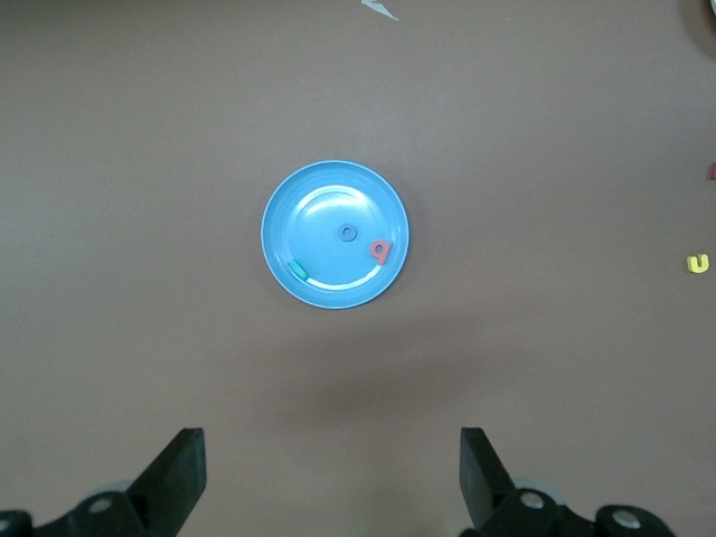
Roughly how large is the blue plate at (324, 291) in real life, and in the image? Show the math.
Real size ≈ 20.1 cm
Edge pixels: (260, 234), (410, 234)
Size in the image = 410 - 260 = 150 px
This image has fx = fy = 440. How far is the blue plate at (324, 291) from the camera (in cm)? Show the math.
Distance from the camera = focal length × real size / size in the image = 440 × 20.1 / 150 = 59.0 cm
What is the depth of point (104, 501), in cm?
10.4
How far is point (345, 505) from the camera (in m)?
0.642
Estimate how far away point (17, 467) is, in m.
0.649
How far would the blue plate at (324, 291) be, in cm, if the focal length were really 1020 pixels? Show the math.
Distance from the camera = focal length × real size / size in the image = 1020 × 20.1 / 150 = 136.7 cm
